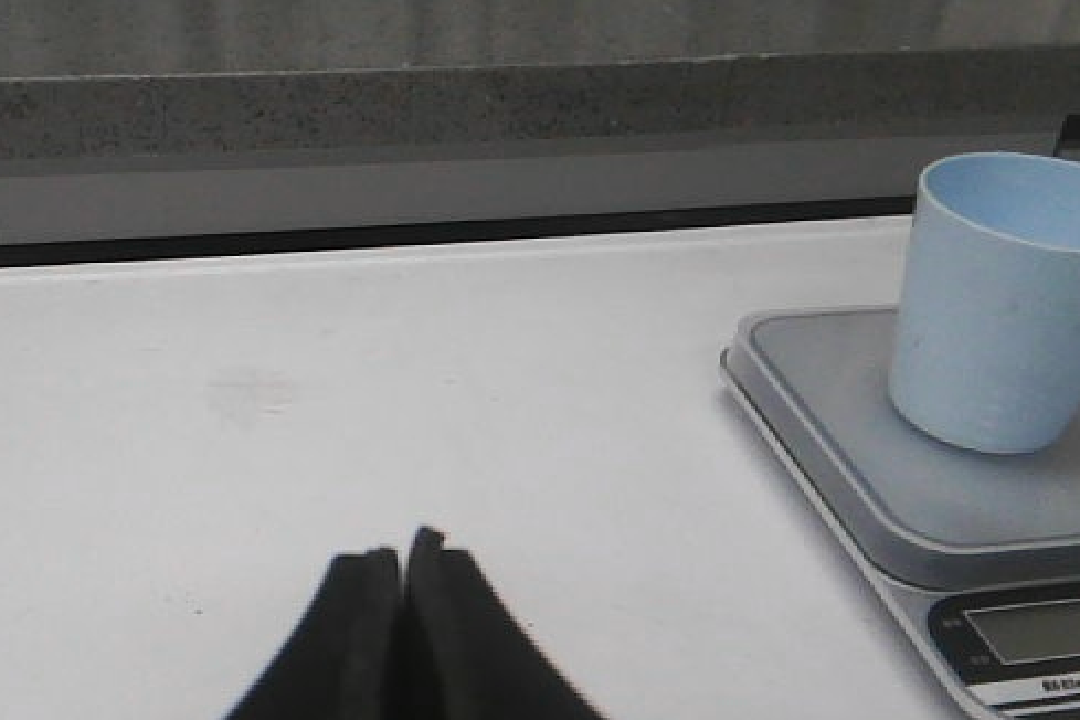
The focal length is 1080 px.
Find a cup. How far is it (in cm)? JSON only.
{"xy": [999, 343], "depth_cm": 34.1}
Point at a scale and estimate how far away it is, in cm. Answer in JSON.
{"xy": [979, 548], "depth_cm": 33.3}
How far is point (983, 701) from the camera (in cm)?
30.5
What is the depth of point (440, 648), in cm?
9.5
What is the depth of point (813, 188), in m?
0.61
